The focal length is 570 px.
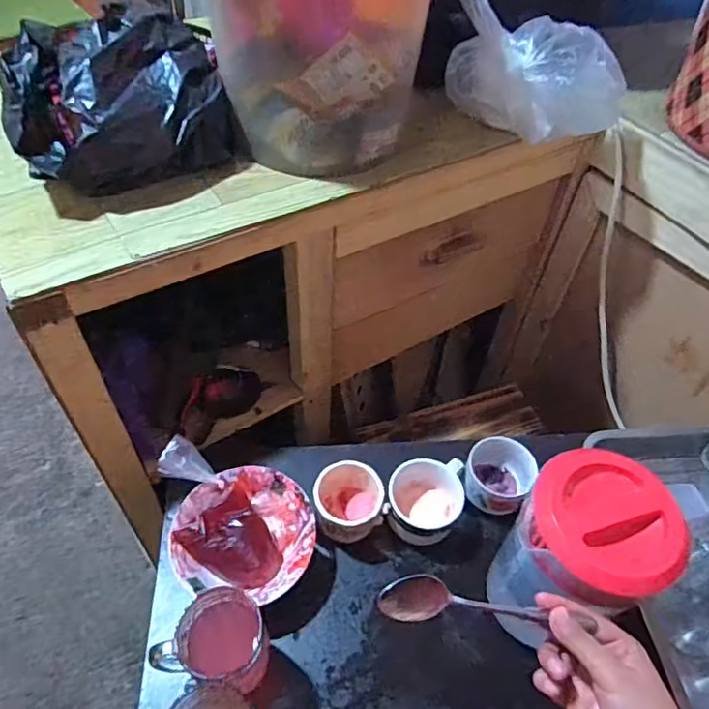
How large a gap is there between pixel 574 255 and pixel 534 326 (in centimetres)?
17.0

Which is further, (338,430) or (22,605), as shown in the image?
(22,605)

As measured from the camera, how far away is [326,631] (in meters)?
0.618

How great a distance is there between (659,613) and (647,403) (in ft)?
1.351

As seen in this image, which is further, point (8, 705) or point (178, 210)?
point (8, 705)

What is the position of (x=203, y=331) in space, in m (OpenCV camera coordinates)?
(-0.227, -0.035, 0.858)

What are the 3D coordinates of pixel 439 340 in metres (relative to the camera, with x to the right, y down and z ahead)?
(0.166, -0.027, 1.105)

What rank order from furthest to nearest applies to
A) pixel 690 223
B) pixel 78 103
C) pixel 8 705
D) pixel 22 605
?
pixel 22 605, pixel 8 705, pixel 690 223, pixel 78 103

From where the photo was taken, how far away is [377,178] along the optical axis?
25.64 inches

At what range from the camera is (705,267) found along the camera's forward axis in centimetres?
78.0

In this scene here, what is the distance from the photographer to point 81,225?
0.578m

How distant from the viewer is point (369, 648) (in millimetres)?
613

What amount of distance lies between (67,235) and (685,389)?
0.893 metres

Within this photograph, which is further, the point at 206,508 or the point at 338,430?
the point at 338,430

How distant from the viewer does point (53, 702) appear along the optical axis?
123.9 centimetres

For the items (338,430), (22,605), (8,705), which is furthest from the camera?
(22,605)

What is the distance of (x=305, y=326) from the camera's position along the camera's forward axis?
2.454ft

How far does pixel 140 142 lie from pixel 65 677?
1227 mm

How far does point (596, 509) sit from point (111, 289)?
1.575 ft

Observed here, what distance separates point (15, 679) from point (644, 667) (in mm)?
1394

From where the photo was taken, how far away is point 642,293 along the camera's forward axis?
0.884 metres

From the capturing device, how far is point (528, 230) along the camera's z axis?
98.2 centimetres

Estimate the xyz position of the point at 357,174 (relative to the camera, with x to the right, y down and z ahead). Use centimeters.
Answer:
(0.3, -20.7, 65.3)
